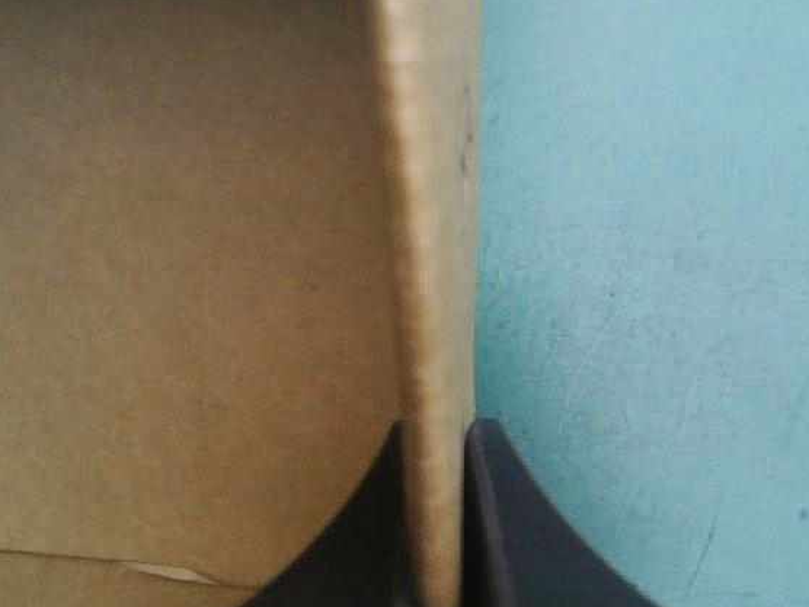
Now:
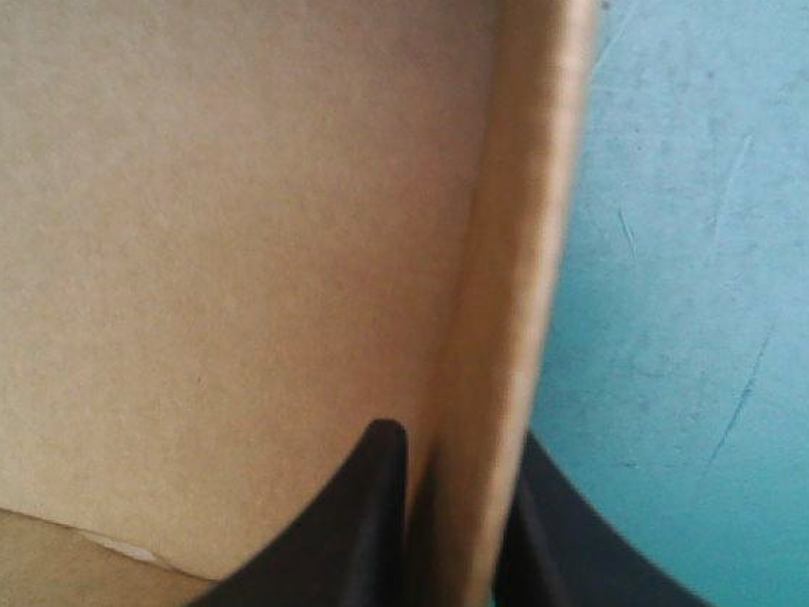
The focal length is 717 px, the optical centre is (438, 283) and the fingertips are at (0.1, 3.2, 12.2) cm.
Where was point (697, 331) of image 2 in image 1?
[676, 490]
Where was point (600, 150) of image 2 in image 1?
[610, 372]
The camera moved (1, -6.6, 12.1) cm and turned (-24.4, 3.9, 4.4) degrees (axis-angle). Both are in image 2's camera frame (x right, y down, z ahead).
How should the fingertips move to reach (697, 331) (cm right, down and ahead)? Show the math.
Match in image 1: (676, 490)
Lens distortion: small
With the camera's turn undone = (676, 490) rotated by (24.4, -3.9, -4.4) degrees = (620, 161)
Shift in y = 161 - 331 = -170 px
Pixels from centre = 161 - 283 = -122 px
Depth = (focal length * move down - pixels from centre * move ahead) / shift = (717 * (-6.6) - (-122) * 12.1) / (-170) = (-4732.2 - (-1476.2)) / (-170) = -3256 / (-170) = 19.2 cm
Right of the camera = (x - centre x) * depth / focal length = (697 - 438) * 19.2 / 717 = 6.9 cm
Down from the camera = (y - centre y) * depth / focal length = (331 - 283) * 19.2 / 717 = 1.3 cm
Offset = (right, down, depth) - fingertips = (6.9, 1.3, 19.2) - (0.1, 3.2, 12.2) = (6.8, -1.9, 7.0) cm
Between the fingers? no
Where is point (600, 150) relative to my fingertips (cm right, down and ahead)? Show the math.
Match in image 1: (610, 372)
Lens distortion: small
With the camera's turn undone = (610, 372) rotated by (24.4, -3.9, -4.4) degrees = (559, 48)
Shift in y = 48 - 150 = -102 px
Pixels from centre = 48 - 283 = -235 px
Depth = (focal length * move down - pixels from centre * move ahead) / shift = (717 * (-6.6) - (-235) * 12.1) / (-102) = (-4732.2 - (-2843.5)) / (-102) = -1888.7 / (-102) = 18.5 cm
Right of the camera = (x - centre x) * depth / focal length = (600 - 438) * 18.5 / 717 = 4.2 cm
Down from the camera = (y - centre y) * depth / focal length = (150 - 283) * 18.5 / 717 = -3.4 cm
Offset = (right, down, depth) - fingertips = (4.2, -3.4, 18.5) - (0.1, 3.2, 12.2) = (4.1, -6.6, 6.3) cm
Between the fingers? no
